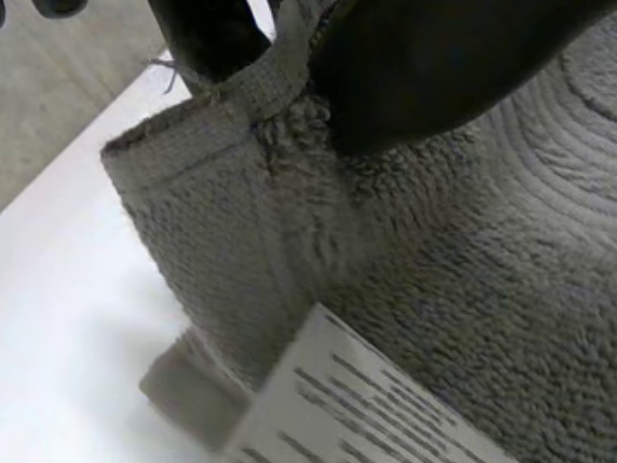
Going by depth from the camera, is point (80, 142) the nearer one relative to point (31, 429)?
Answer:
no
Is point (59, 182) more remote from the camera than point (163, 441)?
Answer:
yes
From this vantage point, how far off is point (25, 173)?
Answer:
approx. 54.1 centimeters
So how far away from us is point (71, 44) in this picture?
Answer:
approx. 55.6 centimeters
